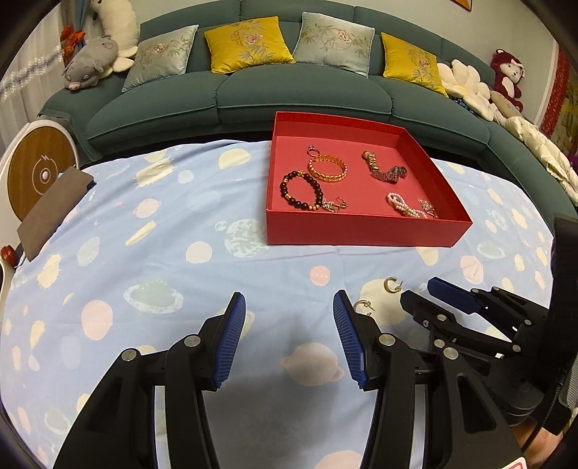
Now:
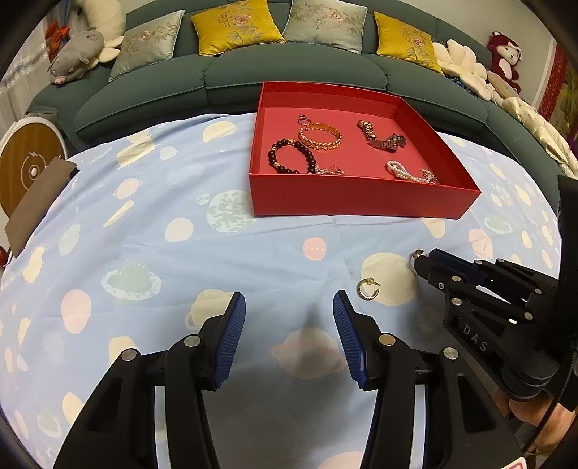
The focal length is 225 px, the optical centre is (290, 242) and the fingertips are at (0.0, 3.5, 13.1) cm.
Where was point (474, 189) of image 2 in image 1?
[467, 221]
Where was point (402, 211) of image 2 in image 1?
[399, 241]
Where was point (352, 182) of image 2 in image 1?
[355, 218]
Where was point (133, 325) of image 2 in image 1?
[155, 336]
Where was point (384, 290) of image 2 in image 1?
[377, 313]
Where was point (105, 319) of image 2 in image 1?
[127, 328]
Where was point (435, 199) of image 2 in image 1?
[429, 230]
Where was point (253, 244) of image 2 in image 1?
[266, 269]
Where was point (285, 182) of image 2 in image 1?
[296, 217]
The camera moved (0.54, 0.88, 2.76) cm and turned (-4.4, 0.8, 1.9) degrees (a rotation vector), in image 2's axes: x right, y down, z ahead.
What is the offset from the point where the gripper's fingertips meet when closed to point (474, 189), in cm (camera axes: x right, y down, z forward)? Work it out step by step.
Same point in image 1: (467, 221)
Lens distortion: too large to triangulate
Estimated depth ≈ 17.9 cm
Right of the camera ≈ 20.3 cm
Down from the camera ≈ -5.8 cm
From the fingertips = (right, down, depth) − fingertips = (20.3, -5.8, 17.9) − (0.0, 3.5, 13.1) = (20.3, -9.3, 4.8) cm
Is that point where the fingertips would close? no
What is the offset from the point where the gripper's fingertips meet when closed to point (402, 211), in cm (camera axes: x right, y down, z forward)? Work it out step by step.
Same point in image 1: (399, 241)
Lens distortion: too large to triangulate
Estimated depth ≈ 19.7 cm
Right of the camera ≈ 10.9 cm
Down from the camera ≈ -3.0 cm
From the fingertips = (right, down, depth) − fingertips = (10.9, -3.0, 19.7) − (0.0, 3.5, 13.1) = (10.9, -6.5, 6.6) cm
Is that point where the fingertips would close? no
